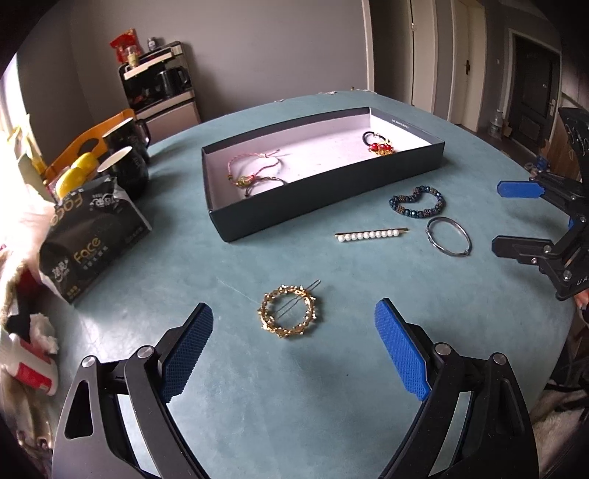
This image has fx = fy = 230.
From this vantage point, how far off is the gold round hair clip at pixel (289, 317)? Answer in centimetres. -> about 15.4cm
how far away is the pearl hair pin at pixel (372, 235) from the camera in this shot
Answer in centimetres. -> about 19.1cm
whether the dark shallow box at pixel (280, 214) is farther from the viewer than the spot at pixel (252, 158)
Yes or no? -> no
How far is the spot at pixel (289, 193) from where the picture was taken? Answer in centimetres. -> about 19.6cm
What distance is there between the pearl hair pin at pixel (372, 235) and the dark shallow box at pixel (280, 214)? Answer in centimetres. -> about 8.6cm
How much further from the lens than the spot at pixel (405, 207) is the spot at pixel (307, 68)? Answer in centimetres. -> about 100.0cm
